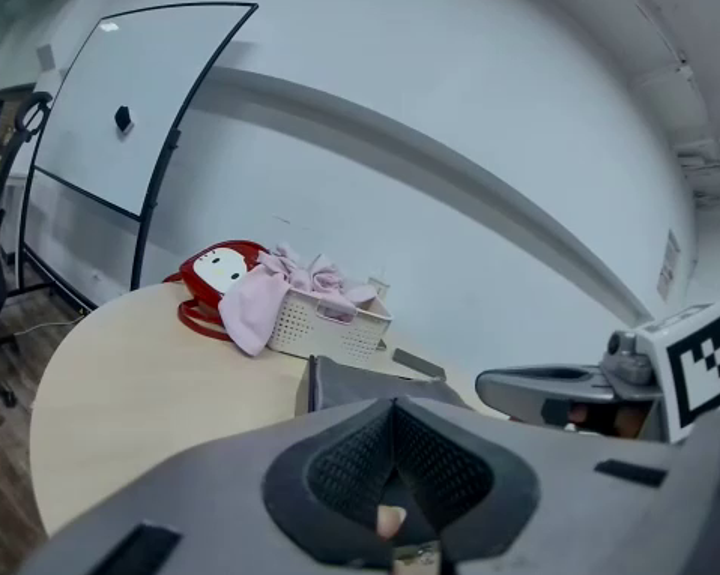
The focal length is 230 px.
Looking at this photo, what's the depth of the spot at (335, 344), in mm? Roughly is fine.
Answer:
458 millimetres
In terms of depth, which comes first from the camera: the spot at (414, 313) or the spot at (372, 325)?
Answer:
The spot at (372, 325)
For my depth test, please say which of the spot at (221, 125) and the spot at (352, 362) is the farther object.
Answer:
The spot at (221, 125)
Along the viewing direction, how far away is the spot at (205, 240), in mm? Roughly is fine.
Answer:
918 millimetres
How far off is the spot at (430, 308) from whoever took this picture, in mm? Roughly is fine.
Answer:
999 millimetres
